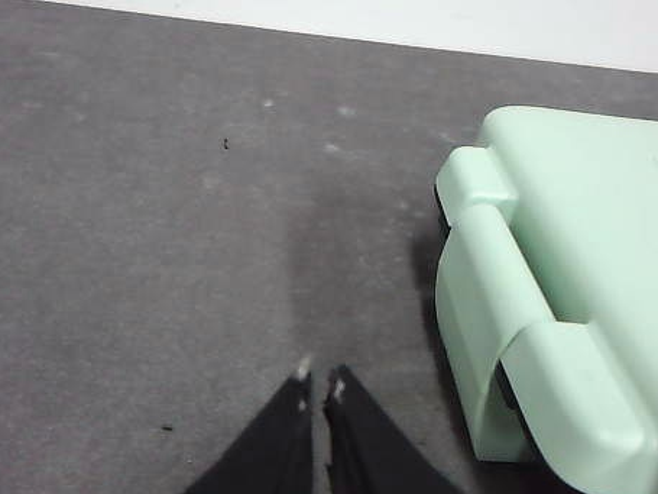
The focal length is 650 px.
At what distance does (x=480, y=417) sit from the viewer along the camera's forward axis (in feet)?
0.805

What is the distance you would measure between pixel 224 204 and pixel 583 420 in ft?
0.834

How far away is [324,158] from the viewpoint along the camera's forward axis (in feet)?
1.494

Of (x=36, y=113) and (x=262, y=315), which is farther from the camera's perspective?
(x=36, y=113)

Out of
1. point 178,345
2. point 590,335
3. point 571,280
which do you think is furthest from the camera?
point 178,345

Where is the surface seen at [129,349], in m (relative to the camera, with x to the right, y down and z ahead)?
(-0.086, 0.044, 0.283)

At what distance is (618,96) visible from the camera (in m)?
0.652

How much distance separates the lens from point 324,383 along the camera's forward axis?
0.284 m

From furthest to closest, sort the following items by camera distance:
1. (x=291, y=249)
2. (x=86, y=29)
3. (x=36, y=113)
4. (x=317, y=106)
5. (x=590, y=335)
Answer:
(x=86, y=29) > (x=317, y=106) > (x=36, y=113) > (x=291, y=249) > (x=590, y=335)

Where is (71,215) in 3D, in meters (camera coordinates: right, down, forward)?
(-0.140, -0.017, 0.357)

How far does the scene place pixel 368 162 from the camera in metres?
0.458

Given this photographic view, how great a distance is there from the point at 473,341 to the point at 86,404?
15.2cm

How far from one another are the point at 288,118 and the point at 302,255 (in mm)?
180

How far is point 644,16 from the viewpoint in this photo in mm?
697

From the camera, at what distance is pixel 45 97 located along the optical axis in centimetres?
46.9

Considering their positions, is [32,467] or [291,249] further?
[291,249]

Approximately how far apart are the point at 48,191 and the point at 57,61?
20.5cm

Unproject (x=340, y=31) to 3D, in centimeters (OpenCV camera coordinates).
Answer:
(1.2, -22.6, 68.4)

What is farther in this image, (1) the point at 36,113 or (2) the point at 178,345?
(1) the point at 36,113

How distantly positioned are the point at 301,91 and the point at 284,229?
0.692 ft

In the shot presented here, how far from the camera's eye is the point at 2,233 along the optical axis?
1.100 ft

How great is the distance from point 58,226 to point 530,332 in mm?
250

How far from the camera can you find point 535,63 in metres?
0.708
